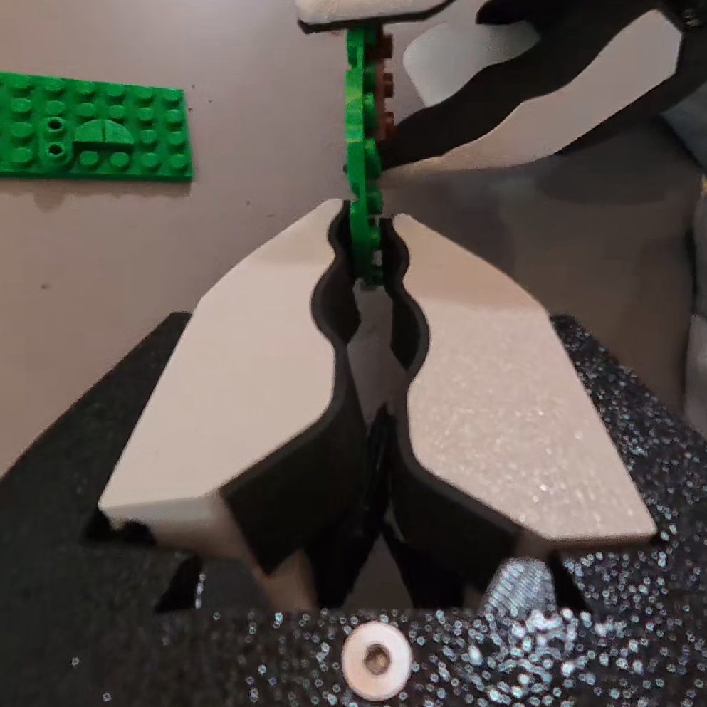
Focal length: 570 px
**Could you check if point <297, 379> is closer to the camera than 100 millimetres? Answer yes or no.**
Yes

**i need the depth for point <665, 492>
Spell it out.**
Seventy millimetres

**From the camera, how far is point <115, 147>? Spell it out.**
One hundred fifty-nine millimetres

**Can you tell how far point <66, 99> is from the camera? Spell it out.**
One hundred fifty-nine millimetres

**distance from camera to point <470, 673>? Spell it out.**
Fifty-three millimetres

